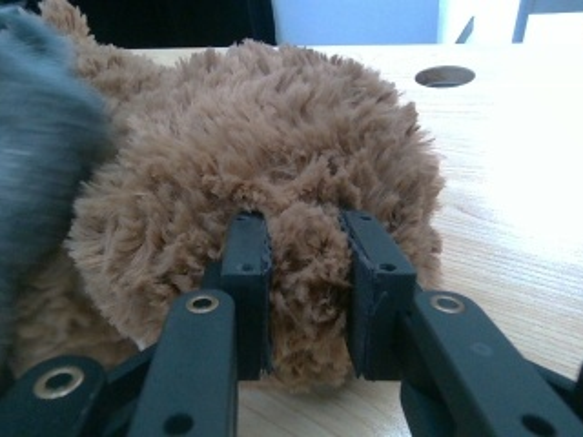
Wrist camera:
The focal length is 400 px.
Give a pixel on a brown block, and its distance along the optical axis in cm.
I don't see a brown block.
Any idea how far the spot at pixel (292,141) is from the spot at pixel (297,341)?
About 4.8 centimeters
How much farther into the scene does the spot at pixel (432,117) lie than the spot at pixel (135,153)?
About 21.7 centimeters
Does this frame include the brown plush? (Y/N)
Y
